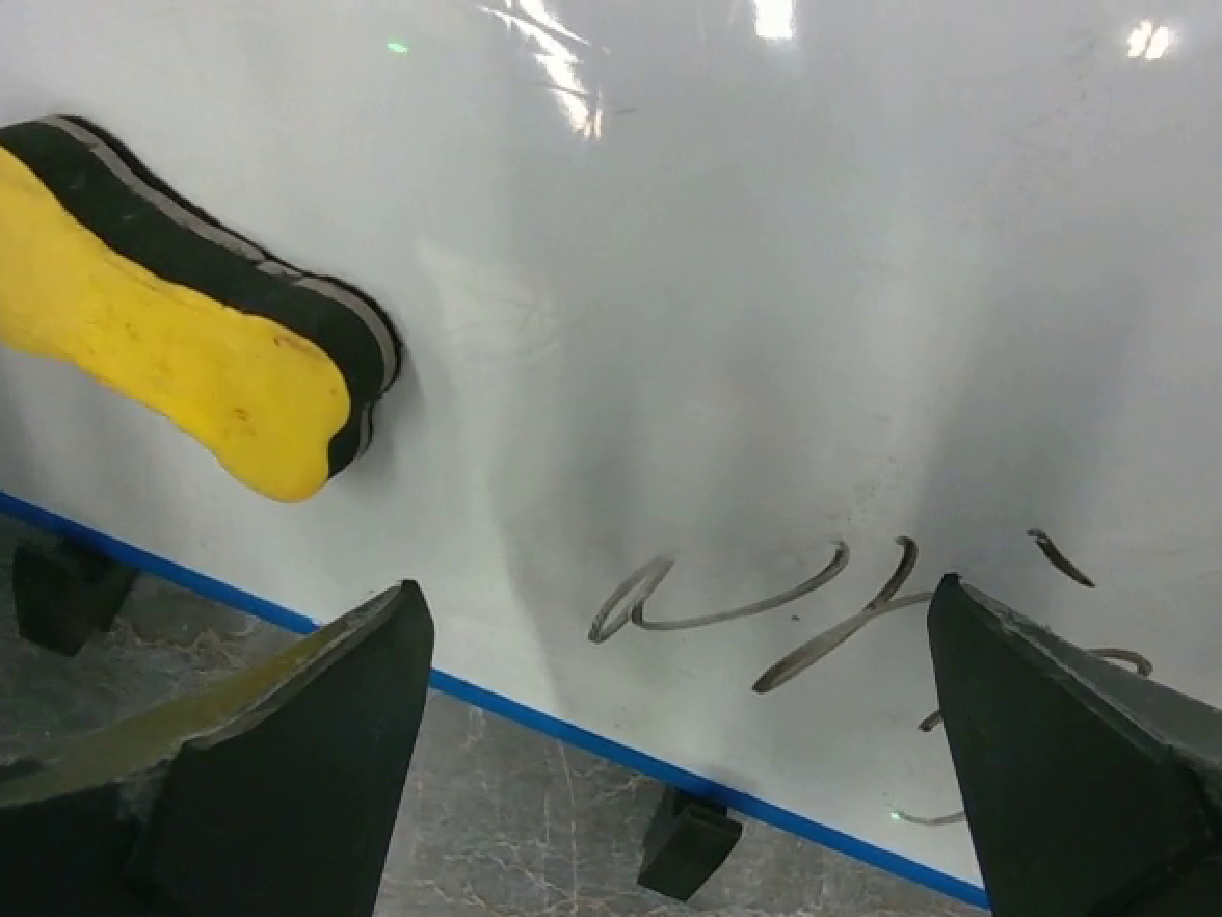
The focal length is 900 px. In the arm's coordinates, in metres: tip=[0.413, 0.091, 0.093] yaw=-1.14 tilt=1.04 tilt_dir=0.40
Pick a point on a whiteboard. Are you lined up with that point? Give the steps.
Whiteboard: pixel (977, 250)
Where the gripper would land, going straight down: (674, 608)
Offset right in the image ≈ 0.042 m
Offset up in the image ≈ 0.050 m
Image right, in the arm's axes = (cos(yaw), sin(yaw)) = (cos(-1.14), sin(-1.14)) = (0.418, -0.909)
Image up, in the arm's axes = (-sin(yaw), cos(yaw)) = (0.909, 0.418)
Move = offset right · image right + offset up · image up = 0.042 · (0.418, -0.909) + 0.050 · (0.909, 0.418) = (0.063, -0.017) m
New position = tip + move = (0.413, 0.091) + (0.063, -0.017) = (0.476, 0.074) m
Distance to move = √(0.063² + (-0.017)²) = 0.065 m
Lined up (within 0.02 m)? 0.065 ≥ 0.02, so no
